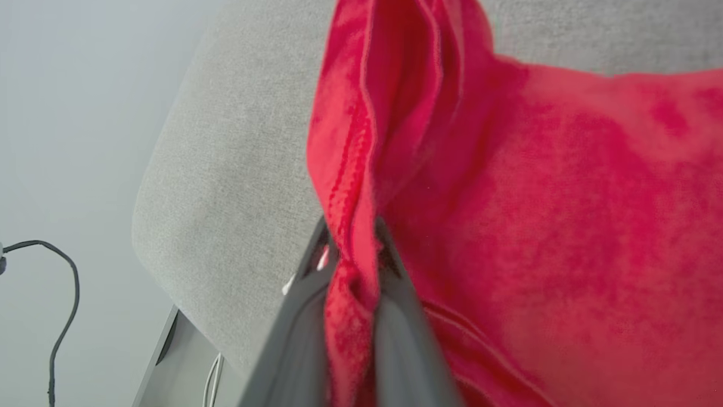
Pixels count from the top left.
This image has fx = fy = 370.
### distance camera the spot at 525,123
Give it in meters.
0.141 m

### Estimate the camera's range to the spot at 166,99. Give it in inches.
33.8 in

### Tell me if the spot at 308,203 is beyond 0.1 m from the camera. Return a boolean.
True

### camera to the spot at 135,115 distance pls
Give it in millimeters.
836 mm

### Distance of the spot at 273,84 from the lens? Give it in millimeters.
309 mm

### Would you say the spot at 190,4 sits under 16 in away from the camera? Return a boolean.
False

